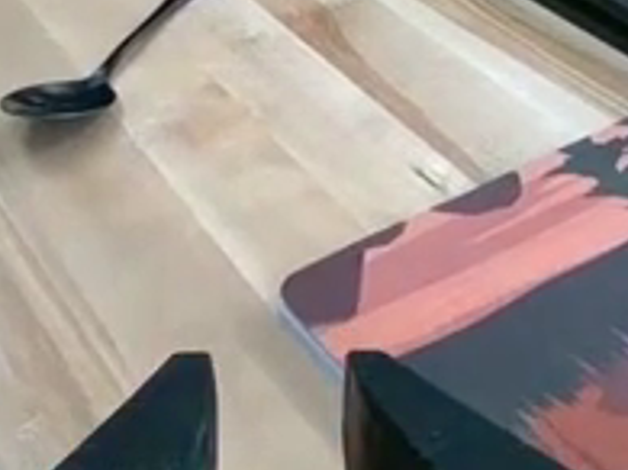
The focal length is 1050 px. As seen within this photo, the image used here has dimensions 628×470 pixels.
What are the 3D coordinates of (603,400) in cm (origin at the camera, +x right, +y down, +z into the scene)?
(7.3, 4.3, 28.1)

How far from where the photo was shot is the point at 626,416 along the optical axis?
0.277 meters

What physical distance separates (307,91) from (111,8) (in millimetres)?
116

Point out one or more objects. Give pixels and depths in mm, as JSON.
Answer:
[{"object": "counter", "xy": [107, 246], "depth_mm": 341}]

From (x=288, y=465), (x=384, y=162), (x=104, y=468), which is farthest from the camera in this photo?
(x=384, y=162)

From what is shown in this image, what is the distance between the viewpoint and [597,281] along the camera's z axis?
315 millimetres

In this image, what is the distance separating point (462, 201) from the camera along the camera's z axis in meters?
0.342

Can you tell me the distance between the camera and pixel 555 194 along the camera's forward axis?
34.5 cm

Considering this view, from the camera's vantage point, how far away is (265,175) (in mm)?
367

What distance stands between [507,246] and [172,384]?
0.243m

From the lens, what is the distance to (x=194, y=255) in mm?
337

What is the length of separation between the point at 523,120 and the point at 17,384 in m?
0.200

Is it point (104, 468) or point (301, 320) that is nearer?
point (104, 468)

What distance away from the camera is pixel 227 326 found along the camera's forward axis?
0.313 meters

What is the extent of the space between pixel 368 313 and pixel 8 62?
21.4 cm

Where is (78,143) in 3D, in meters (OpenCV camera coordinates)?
(-0.088, -0.034, 0.386)

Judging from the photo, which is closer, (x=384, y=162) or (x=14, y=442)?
(x=14, y=442)

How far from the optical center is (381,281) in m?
0.316
